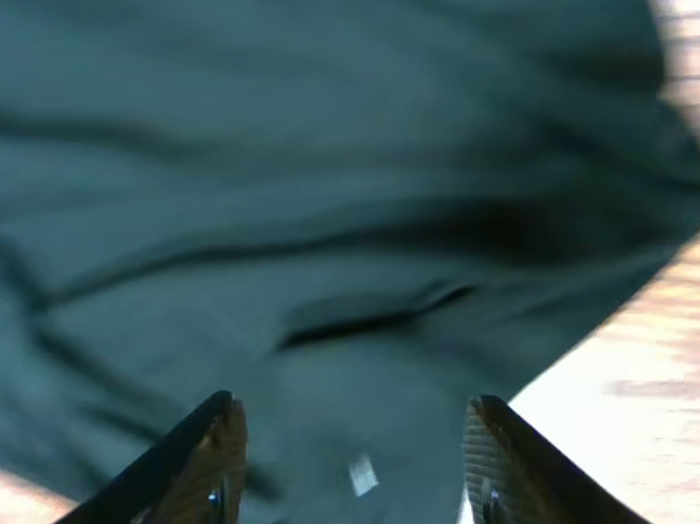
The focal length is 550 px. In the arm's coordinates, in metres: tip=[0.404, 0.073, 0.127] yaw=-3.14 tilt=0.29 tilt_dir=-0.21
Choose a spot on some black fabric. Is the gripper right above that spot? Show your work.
Black fabric: at (277, 158)
Going straight down, the gripper lands at: (451, 189)
Offset right in the picture ≈ -0.075 m
Offset up in the picture ≈ 0.006 m
Picture right, in the arm's axes = (cos(yaw), sin(yaw)) = (cos(-3.14), sin(-3.14)) = (-1.000, -0.002)
Picture up, in the arm's axes = (-sin(yaw), cos(yaw)) = (0.002, -1.000)
Move = offset right · picture right + offset up · picture up = -0.075 · (-1.000, -0.002) + 0.006 · (0.002, -1.000) = (0.075, -0.006) m
New position = tip + move = (0.404, 0.073) + (0.075, -0.006) = (0.479, 0.067) m
Distance to move = √(0.075² + (-0.006)²) = 0.075 m
Lined up (within 0.02 m)? 0.075 ≥ 0.02, so no
